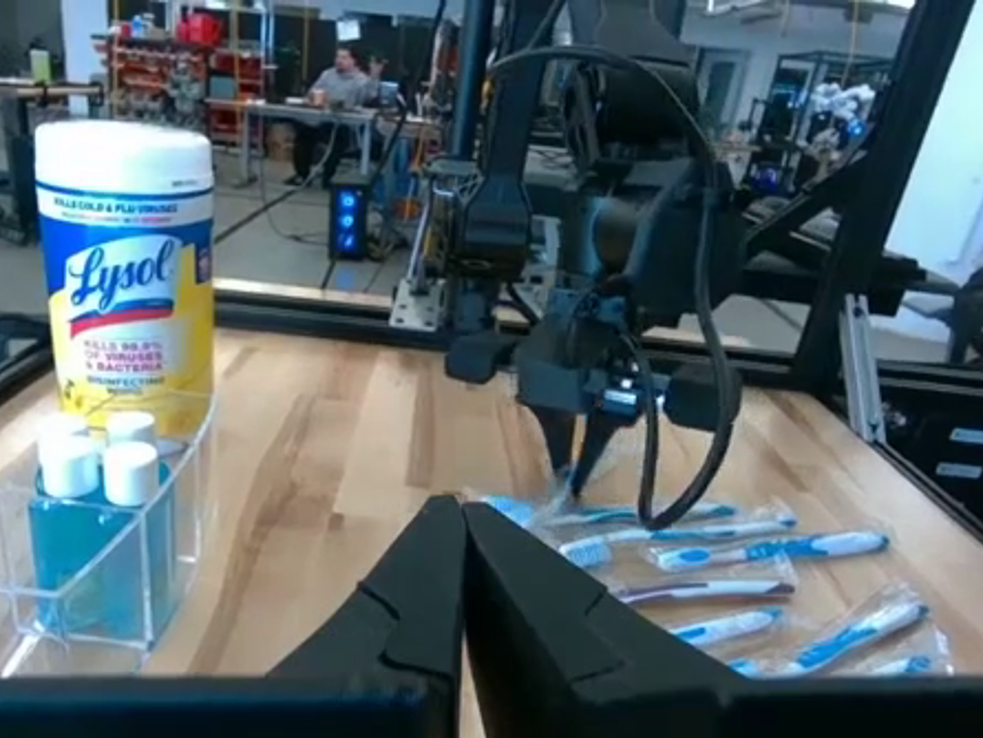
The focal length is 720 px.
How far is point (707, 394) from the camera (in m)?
0.421
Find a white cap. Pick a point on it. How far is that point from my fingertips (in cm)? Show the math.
Where the fingertips would meet: at (461, 530), depth ≈ 11.0 cm
White cap: at (131, 456), depth ≈ 31.6 cm
Forward = object depth - fingertip depth = 31.6 - 11.0 = 20.6 cm
Right of the fingertips ≈ -12.7 cm
Down from the fingertips ≈ 0.4 cm
Distance = √(forward² + right² + down²) = √(20.6² + (-12.7)² + 0.4²) = 24.2 cm
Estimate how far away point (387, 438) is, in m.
0.558
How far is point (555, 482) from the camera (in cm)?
51.0
